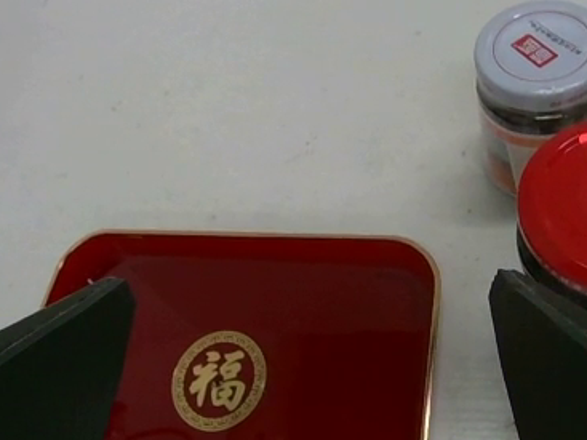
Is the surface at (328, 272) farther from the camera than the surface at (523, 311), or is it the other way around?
The surface at (328, 272).
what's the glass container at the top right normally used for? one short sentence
It's normally used for storing food such as sauces or preserves.
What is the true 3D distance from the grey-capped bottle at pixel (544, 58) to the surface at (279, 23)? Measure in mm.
~259 millimetres.
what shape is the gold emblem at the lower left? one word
Circular
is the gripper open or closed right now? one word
Open
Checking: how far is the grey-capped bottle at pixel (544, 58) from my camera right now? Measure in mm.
~276 millimetres.
